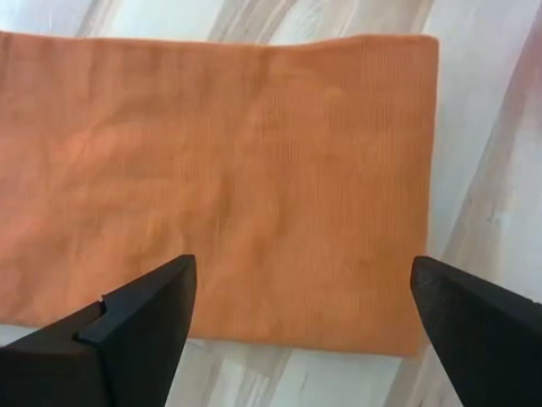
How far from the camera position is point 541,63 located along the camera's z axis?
0.521 feet

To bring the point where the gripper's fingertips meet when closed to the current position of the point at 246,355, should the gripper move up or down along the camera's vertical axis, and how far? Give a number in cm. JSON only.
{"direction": "down", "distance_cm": 4.5}

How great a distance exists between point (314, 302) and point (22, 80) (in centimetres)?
15.3

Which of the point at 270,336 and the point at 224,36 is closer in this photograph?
the point at 270,336

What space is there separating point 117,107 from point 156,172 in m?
0.032

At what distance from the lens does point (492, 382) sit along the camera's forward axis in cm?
7.3

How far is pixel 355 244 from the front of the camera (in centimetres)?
14.2

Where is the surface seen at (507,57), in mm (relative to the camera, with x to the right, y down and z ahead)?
(104, -64, 160)

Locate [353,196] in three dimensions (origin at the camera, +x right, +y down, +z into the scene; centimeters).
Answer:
(3.2, -0.3, 14.1)

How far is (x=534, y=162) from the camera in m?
0.156

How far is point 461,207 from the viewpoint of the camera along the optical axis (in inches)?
6.15

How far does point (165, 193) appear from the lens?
0.153 meters

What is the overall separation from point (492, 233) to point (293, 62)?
0.111 m

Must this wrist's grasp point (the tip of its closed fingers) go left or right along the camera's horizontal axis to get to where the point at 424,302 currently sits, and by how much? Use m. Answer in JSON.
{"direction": "right", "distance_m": 0.032}

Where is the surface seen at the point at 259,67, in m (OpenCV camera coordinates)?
(-0.005, -0.056, 0.151)

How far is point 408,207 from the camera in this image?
13.7 centimetres

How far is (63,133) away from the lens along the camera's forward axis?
0.507ft

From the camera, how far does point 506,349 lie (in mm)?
69

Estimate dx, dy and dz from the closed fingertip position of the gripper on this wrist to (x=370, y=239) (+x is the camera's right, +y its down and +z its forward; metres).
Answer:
(0.028, -0.006, 0.031)

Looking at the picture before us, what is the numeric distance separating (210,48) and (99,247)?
9.5 centimetres

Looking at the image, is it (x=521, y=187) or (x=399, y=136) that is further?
(x=521, y=187)

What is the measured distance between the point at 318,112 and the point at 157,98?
2.68 inches

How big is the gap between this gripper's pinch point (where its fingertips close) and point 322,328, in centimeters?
4.5

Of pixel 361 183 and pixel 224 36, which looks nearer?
pixel 361 183

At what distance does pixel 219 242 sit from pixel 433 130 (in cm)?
9.2
